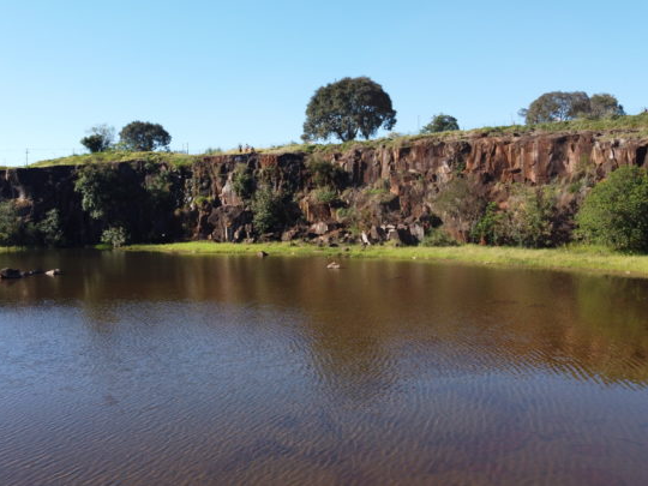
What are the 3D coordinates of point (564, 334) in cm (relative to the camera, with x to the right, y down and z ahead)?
(907, 345, 2224)

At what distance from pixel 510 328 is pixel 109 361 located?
1515cm

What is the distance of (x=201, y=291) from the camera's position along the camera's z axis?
109 ft

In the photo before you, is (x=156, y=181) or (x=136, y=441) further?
(x=156, y=181)

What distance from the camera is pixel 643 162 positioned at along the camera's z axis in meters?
49.0

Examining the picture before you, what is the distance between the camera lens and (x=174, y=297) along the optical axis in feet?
102

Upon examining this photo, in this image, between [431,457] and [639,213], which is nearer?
[431,457]

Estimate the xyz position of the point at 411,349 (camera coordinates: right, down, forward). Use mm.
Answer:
(2976, 3672, 19950)

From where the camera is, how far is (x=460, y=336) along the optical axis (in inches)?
861

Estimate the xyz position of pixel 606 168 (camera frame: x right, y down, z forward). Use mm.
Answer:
(24643, -6506, 51621)

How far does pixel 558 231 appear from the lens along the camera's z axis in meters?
50.5

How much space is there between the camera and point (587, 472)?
11321mm

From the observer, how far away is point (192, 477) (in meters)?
11.0

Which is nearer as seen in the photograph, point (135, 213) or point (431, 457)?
point (431, 457)

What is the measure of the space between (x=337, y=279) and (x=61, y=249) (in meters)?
46.2

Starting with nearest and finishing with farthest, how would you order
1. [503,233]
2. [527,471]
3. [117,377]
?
[527,471] < [117,377] < [503,233]

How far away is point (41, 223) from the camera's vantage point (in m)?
72.7

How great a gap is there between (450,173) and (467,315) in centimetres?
3719

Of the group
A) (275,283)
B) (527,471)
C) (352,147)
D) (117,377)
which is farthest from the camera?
(352,147)

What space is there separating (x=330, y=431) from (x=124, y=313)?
1635 centimetres

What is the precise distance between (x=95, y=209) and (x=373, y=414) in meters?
65.2

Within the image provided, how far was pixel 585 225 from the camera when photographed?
4556 centimetres

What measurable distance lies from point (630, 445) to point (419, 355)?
748 centimetres
